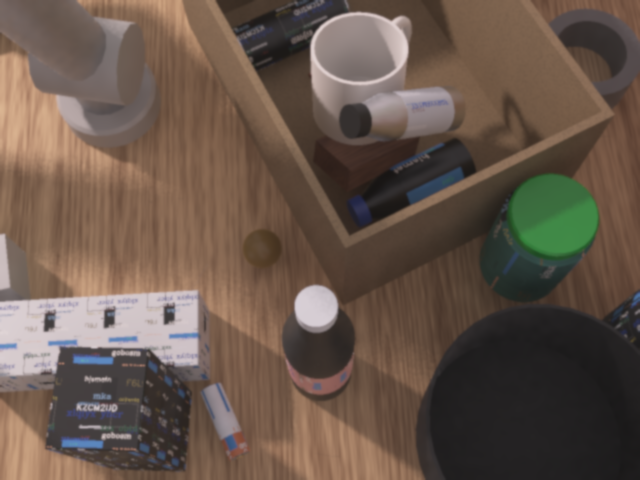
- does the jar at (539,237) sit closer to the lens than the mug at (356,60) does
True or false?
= True
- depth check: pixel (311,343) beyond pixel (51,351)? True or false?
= False
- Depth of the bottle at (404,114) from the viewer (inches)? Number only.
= 27.2
